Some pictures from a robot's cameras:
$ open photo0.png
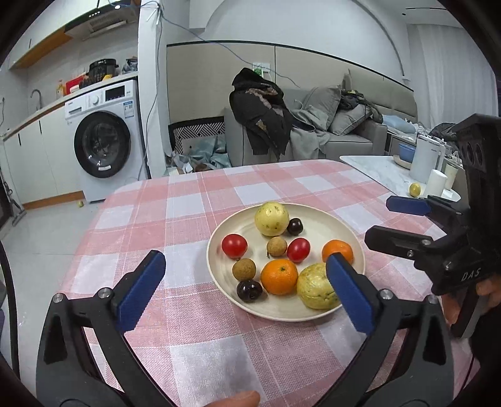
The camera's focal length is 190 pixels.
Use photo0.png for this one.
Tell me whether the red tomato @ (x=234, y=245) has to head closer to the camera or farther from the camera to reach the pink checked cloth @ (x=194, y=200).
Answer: farther
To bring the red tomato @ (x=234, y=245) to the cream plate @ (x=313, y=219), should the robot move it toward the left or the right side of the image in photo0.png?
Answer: right
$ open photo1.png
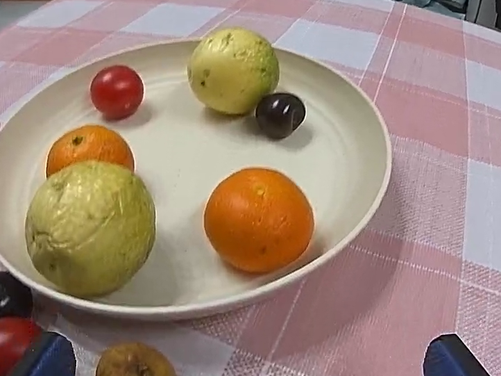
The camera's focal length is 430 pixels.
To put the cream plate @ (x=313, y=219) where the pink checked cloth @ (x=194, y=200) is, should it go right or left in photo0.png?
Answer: left
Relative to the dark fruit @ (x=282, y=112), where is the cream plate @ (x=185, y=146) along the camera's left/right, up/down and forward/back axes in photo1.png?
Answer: 5.0 cm to the left, 1.6 cm down, 0.9 cm forward
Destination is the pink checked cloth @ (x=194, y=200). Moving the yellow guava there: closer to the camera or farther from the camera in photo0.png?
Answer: farther
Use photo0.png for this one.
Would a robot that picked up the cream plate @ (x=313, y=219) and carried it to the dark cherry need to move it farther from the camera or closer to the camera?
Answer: closer
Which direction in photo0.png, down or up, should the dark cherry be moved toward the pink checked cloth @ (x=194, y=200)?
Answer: up
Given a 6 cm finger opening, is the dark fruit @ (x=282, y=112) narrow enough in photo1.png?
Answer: yes
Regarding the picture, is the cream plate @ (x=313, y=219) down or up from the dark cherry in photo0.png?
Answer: up
